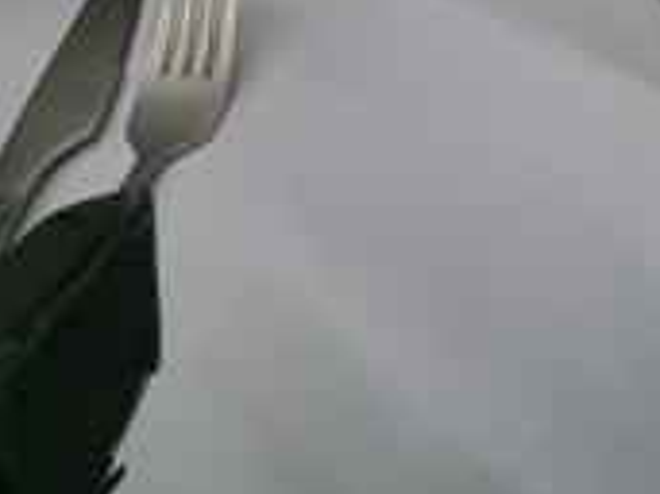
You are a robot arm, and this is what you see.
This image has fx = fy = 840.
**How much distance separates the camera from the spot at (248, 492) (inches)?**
Somewhere near 5.7 inches.

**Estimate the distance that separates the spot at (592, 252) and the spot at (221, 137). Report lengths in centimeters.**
I'd say 8.9 centimeters.

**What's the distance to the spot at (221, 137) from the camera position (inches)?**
Approximately 7.9 inches.

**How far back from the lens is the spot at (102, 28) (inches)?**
It's roughly 9.0 inches from the lens.

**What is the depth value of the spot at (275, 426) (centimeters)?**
I'd estimate 15.2 centimeters.

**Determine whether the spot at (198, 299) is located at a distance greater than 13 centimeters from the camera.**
yes

